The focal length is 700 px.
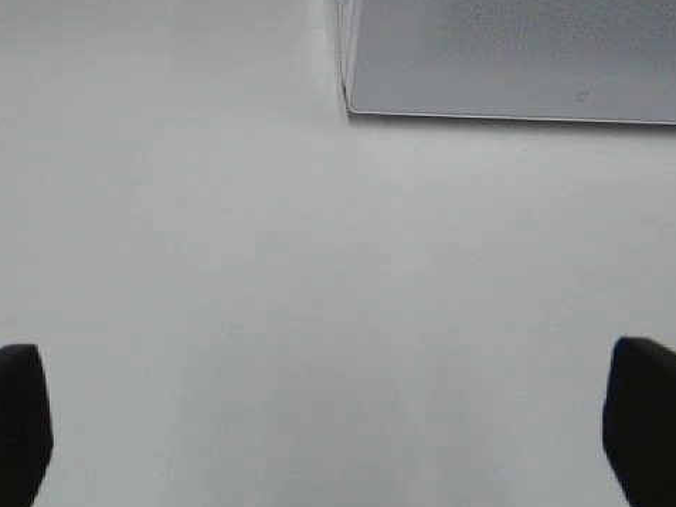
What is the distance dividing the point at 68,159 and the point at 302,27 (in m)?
0.24

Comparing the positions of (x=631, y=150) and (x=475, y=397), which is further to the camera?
(x=631, y=150)

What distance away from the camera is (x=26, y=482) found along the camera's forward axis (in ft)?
0.37

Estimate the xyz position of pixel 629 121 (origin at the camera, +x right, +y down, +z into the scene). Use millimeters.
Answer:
(222, -101, 533)

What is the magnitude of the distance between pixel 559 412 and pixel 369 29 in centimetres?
26.3

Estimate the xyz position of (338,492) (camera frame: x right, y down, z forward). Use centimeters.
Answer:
(0.0, 11.9, 35.8)

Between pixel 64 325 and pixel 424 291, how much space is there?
0.703 ft

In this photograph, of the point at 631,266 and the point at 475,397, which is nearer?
the point at 475,397

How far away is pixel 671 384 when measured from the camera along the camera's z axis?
0.10m

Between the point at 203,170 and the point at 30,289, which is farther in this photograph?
the point at 203,170

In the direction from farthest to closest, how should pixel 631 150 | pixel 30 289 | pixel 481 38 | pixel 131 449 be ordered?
pixel 631 150 → pixel 481 38 → pixel 30 289 → pixel 131 449

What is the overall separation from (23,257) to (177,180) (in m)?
0.11

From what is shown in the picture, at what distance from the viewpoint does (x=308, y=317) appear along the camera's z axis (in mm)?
420

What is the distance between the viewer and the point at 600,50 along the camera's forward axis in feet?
1.57

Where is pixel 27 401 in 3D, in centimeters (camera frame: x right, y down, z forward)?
(-4.9, 2.3, 11.2)

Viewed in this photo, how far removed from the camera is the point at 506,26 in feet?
1.51

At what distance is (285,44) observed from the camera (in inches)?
23.10

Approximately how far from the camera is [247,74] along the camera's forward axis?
1.836 ft

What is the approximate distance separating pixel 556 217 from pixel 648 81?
0.406 feet

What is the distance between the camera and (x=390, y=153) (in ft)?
1.68

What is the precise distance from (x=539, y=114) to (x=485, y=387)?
0.751 ft

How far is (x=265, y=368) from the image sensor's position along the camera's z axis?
0.40 metres

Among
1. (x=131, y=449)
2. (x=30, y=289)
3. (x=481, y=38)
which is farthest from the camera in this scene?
(x=481, y=38)
